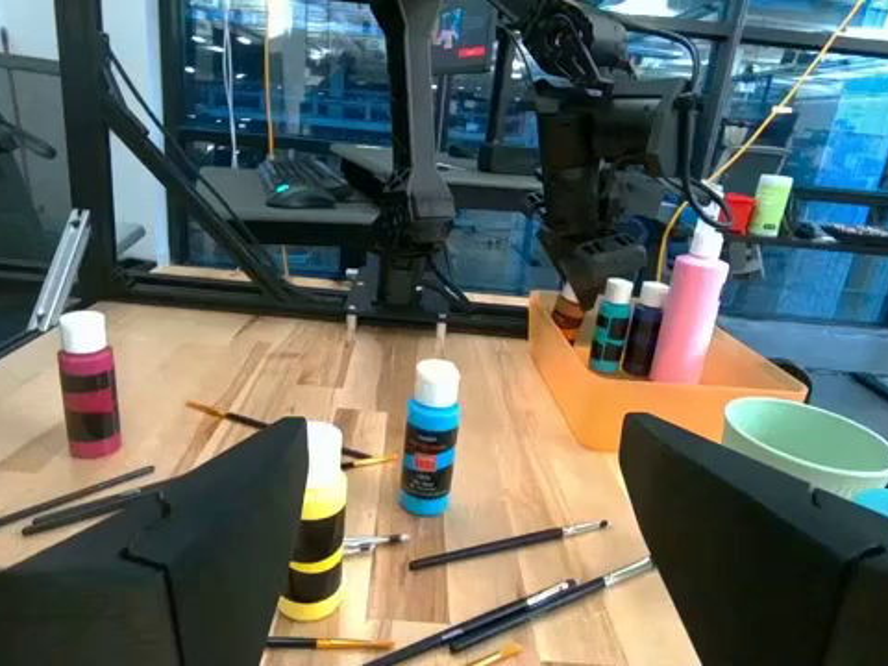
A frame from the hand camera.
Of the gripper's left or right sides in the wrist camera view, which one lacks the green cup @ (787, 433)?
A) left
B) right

A

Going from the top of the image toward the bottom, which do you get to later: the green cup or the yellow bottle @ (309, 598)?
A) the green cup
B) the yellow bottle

B

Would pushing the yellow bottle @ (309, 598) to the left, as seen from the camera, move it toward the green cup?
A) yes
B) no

B

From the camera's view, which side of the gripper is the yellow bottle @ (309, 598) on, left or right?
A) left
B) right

A

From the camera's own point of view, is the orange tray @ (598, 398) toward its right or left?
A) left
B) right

B

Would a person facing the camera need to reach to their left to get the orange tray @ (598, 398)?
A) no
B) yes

B

